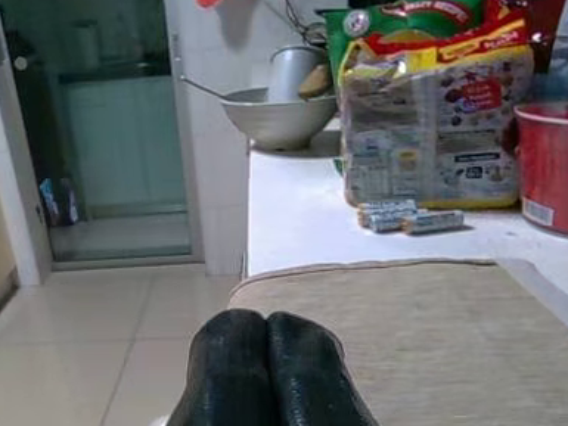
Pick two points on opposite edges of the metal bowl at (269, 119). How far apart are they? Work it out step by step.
Physical size ≈ 12.3 cm
Endpoints: (227, 114), (325, 126)
Size in pixels = √((325 - 227)² + (126 - 114)²) = 99 px
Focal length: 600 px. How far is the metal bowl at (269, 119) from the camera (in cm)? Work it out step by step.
Distance = focal length × physical size / size in pixels = 600 × 12.3 / 99 = 74.5 cm
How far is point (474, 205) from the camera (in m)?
0.503
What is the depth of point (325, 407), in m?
0.070
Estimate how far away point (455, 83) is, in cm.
46.6
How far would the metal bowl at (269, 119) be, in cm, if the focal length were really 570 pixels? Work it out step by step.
Distance = focal length × physical size / size in pixels = 570 × 12.3 / 99 = 70.8 cm
